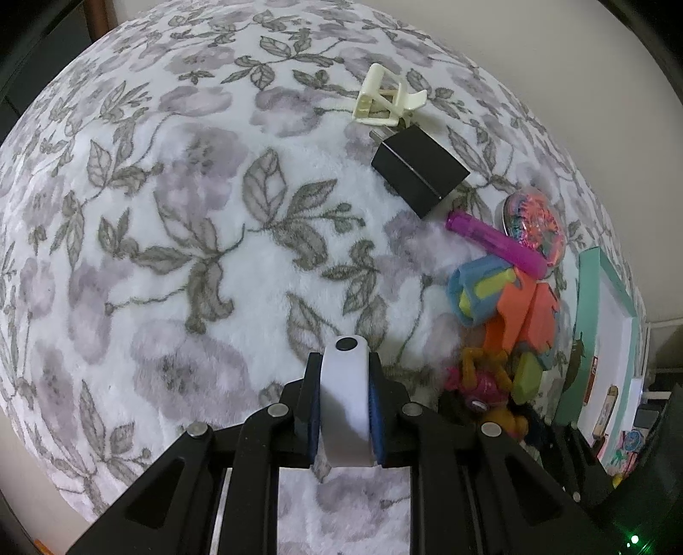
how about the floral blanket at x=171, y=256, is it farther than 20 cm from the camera no
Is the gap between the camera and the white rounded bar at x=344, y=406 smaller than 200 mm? yes
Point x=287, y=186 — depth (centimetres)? 14.4 cm
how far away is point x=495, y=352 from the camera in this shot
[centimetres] 13.6 cm
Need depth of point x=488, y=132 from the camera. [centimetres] 19.1 cm
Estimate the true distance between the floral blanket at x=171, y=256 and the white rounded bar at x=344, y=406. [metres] 0.120 m
